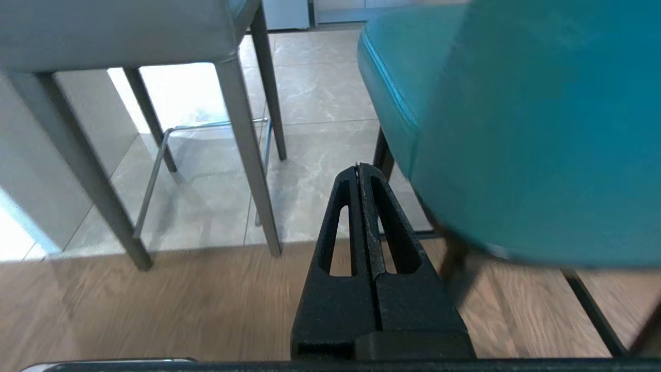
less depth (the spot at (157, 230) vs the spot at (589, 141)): spot at (589, 141)
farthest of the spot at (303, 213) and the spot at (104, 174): spot at (303, 213)
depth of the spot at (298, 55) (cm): 189.7
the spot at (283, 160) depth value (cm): 122.3
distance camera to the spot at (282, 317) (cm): 79.0
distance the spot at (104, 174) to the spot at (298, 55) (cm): 142.5
